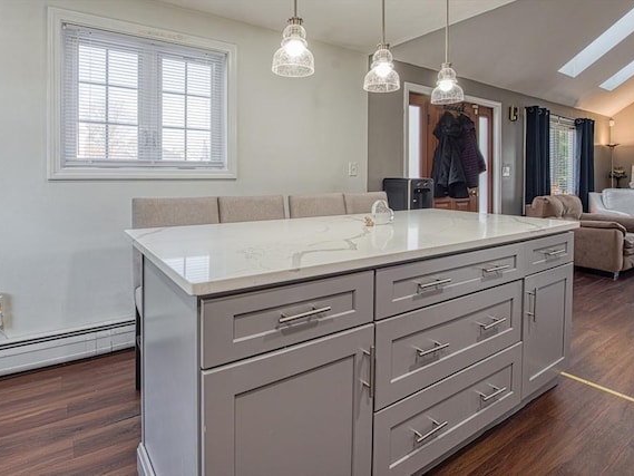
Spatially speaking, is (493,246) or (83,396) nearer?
(493,246)

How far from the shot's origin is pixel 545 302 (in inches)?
78.7

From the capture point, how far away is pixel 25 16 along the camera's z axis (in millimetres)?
2324

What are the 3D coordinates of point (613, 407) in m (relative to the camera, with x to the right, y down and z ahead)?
(1.41, 0.81, 2.06)

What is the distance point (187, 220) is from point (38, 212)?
3.07 feet

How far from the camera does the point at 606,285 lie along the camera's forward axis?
14.4ft

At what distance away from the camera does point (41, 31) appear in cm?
237

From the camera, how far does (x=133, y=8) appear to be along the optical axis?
2.64m

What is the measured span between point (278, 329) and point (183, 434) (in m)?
0.37

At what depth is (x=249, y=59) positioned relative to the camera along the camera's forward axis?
313cm

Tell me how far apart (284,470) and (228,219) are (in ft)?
4.80

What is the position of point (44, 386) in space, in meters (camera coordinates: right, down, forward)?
(-1.45, 0.78, 2.28)

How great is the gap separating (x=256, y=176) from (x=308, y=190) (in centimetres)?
49

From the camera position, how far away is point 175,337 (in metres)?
1.14

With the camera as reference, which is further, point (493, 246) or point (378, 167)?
point (378, 167)

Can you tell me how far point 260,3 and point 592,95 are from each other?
6196 mm

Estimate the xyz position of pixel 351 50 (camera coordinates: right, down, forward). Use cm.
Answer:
(29, -160, 368)

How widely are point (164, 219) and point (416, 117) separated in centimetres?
316

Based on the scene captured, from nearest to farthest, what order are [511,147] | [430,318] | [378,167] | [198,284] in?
[198,284], [430,318], [378,167], [511,147]

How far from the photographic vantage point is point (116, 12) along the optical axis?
258cm

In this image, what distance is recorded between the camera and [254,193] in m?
3.25

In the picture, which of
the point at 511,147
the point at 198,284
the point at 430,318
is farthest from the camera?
the point at 511,147
